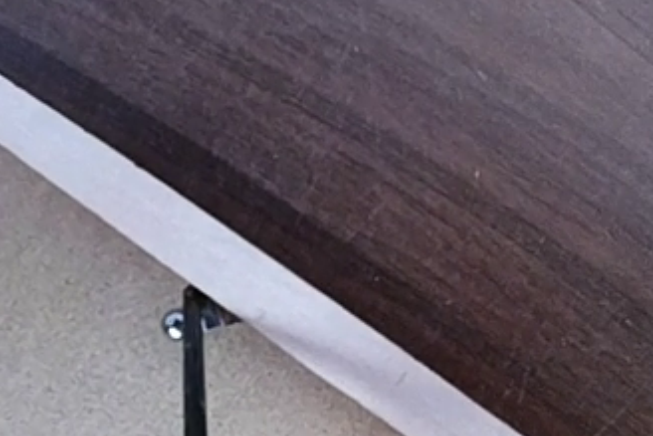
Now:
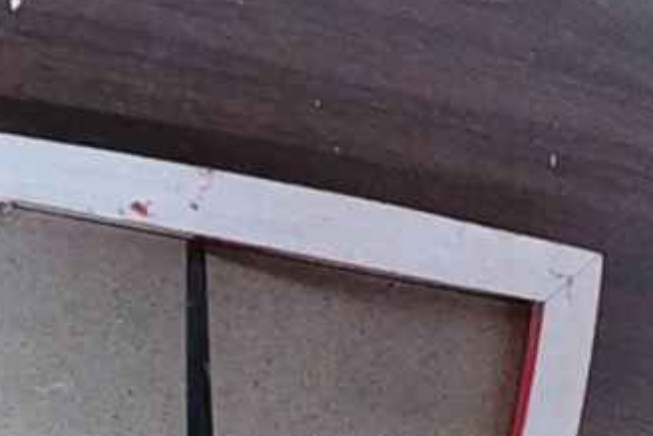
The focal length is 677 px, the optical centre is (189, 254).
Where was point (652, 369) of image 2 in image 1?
out of view
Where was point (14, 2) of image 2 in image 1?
out of view
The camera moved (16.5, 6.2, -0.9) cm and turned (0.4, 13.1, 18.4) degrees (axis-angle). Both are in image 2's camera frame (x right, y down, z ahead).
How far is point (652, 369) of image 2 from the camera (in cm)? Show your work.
Same point in image 1: out of view, so can't triangulate
Depth ≈ 16.3 cm
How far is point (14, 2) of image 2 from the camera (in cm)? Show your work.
Same point in image 1: out of view, so can't triangulate
Depth ≈ 18.2 cm
